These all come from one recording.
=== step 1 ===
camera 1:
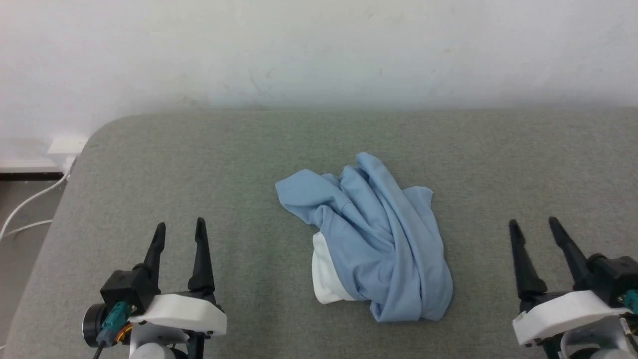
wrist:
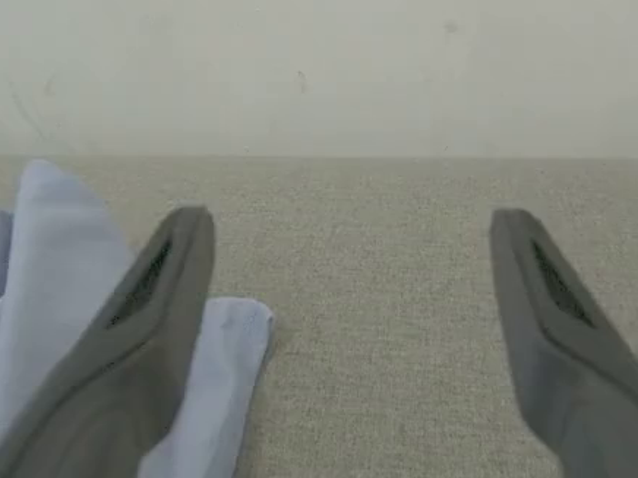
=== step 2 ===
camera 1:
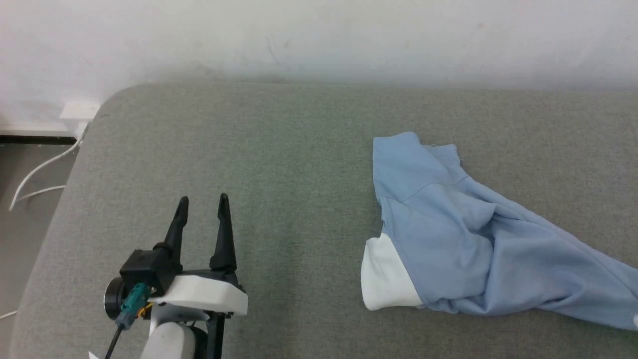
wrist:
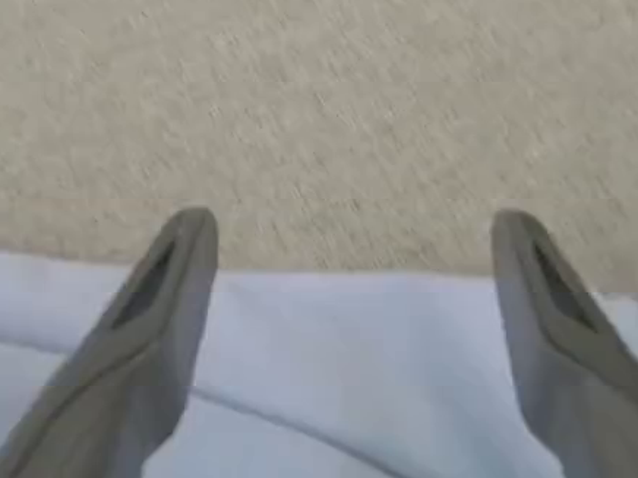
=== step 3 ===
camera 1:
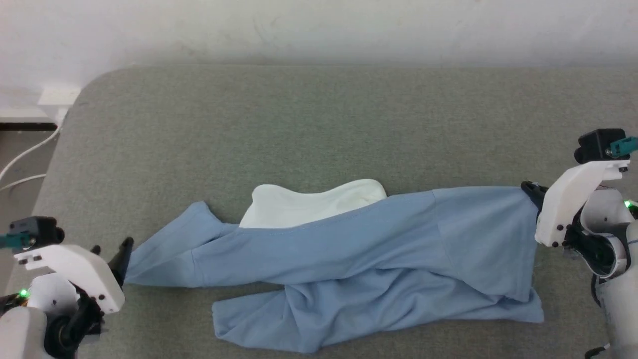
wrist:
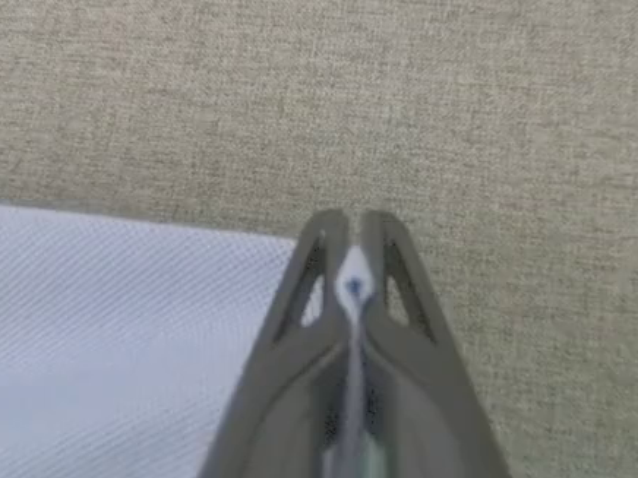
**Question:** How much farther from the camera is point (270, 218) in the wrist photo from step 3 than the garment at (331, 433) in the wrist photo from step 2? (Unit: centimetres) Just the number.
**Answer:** 2.5

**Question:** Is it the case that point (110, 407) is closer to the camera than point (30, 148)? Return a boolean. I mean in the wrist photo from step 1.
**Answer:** True

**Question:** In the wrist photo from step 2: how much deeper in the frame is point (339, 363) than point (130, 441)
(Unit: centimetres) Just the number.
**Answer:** 7.4

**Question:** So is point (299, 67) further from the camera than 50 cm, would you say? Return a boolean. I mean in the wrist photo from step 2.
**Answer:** False

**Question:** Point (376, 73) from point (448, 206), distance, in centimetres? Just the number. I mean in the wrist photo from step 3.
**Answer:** 3.9

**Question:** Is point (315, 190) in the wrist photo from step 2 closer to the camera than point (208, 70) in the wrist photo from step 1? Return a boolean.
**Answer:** True

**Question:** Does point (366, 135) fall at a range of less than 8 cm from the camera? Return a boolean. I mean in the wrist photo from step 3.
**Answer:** False

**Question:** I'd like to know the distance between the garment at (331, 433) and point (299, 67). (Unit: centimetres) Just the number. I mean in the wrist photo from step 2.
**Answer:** 10.6

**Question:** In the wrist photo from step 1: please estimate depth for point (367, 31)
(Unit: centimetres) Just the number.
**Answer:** 55.7

